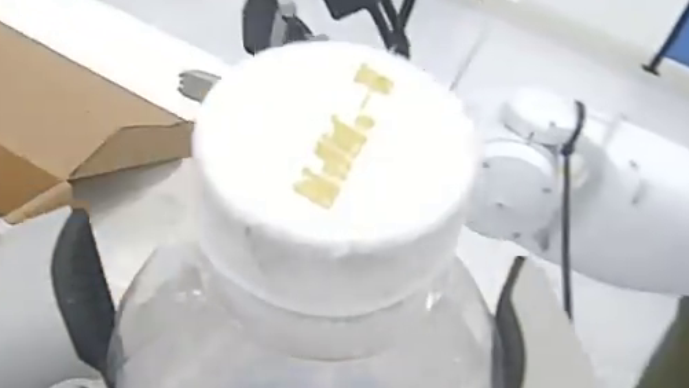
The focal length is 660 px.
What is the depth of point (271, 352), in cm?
9.0
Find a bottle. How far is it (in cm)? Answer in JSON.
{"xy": [299, 370], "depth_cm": 9.1}
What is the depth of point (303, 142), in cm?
8.0
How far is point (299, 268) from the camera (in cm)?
7.6
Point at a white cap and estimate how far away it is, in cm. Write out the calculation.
Pixel: (336, 163)
Endpoints: (200, 178), (473, 178)
Size in the image = 473 - 200 = 273 px
Actual size ≈ 3.3 cm
Distance = focal length × actual size / size in the image = 660 × 3.3 / 273 = 8.0 cm
